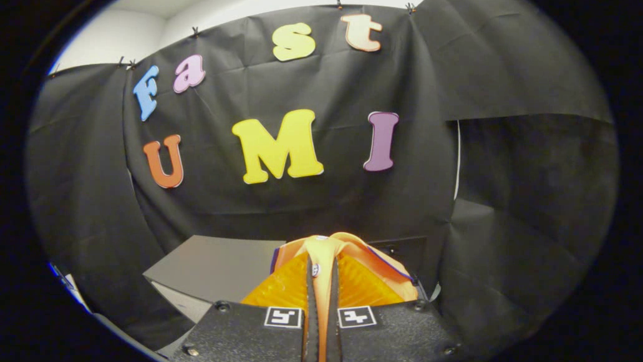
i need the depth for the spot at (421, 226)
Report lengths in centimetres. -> about 84.7 centimetres
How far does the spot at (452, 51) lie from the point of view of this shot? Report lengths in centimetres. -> about 45.4 centimetres
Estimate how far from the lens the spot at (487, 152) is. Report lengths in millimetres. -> about 559 millimetres
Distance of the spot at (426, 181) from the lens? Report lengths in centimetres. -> about 80.1 centimetres
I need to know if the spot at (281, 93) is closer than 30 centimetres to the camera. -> no
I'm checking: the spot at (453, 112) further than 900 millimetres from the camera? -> no
